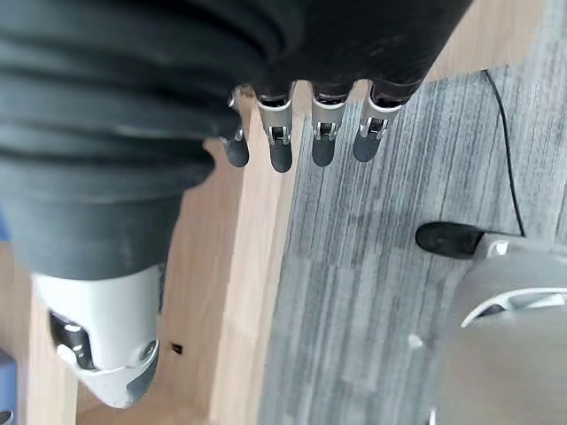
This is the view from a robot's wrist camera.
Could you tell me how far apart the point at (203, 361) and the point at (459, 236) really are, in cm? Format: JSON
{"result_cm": 63.5}

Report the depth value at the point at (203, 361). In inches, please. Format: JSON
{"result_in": 27.6}

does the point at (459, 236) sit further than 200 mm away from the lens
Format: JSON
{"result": true}

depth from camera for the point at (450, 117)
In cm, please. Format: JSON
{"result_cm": 53.1}

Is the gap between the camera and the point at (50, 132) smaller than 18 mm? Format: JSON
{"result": false}

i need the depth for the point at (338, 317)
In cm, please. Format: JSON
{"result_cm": 62.4}

